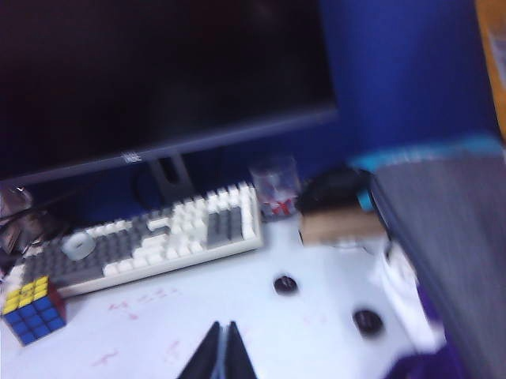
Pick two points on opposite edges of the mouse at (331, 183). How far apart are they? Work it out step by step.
Actual span ≈ 5.5 cm
Endpoints: (328, 170), (336, 206)
Apparent span = sqrt((336 - 328)^2 + (206 - 170)^2) = 37 px
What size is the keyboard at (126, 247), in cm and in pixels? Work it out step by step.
Actual span ≈ 44.0 cm
Endpoints: (6, 280), (258, 213)
Apparent span = sqrt((258 - 6)^2 + (280 - 213)^2) = 261 px
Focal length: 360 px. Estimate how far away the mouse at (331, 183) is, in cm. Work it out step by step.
Distance from the camera = focal length * actual span / apparent span = 360 * 5.5 / 37 = 53.5 cm
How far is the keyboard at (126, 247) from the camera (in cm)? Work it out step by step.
Distance from the camera = focal length * actual span / apparent span = 360 * 44.0 / 261 = 60.7 cm
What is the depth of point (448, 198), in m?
0.37
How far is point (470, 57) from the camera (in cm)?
54.4
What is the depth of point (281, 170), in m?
0.58
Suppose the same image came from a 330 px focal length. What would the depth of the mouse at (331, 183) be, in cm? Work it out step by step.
Distance from the camera = focal length * actual span / apparent span = 330 * 5.5 / 37 = 49.1 cm
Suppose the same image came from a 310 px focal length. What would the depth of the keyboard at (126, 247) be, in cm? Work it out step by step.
Distance from the camera = focal length * actual span / apparent span = 310 * 44.0 / 261 = 52.3 cm
